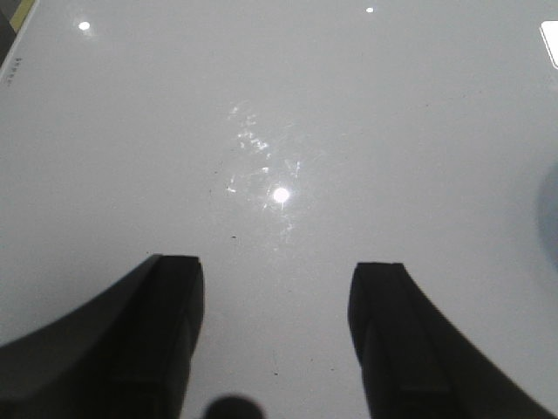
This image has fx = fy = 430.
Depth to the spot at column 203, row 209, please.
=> ~382 millimeters.
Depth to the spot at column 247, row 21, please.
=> ~513 millimeters.
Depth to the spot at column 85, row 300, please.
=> ~346 millimeters.
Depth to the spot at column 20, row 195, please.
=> ~404 millimeters.
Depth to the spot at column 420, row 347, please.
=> ~82 millimeters.
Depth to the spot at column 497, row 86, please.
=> ~434 millimeters.
